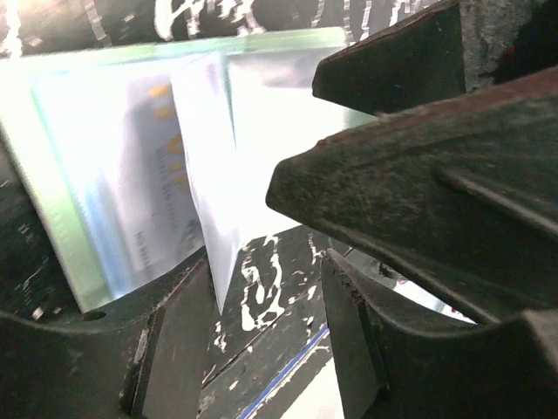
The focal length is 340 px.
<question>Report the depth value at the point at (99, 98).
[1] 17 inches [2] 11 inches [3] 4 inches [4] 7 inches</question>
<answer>[3]</answer>
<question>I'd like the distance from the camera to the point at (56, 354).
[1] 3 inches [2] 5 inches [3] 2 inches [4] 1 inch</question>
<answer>[3]</answer>
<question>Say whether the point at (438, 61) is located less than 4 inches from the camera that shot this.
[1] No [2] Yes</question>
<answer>[1]</answer>
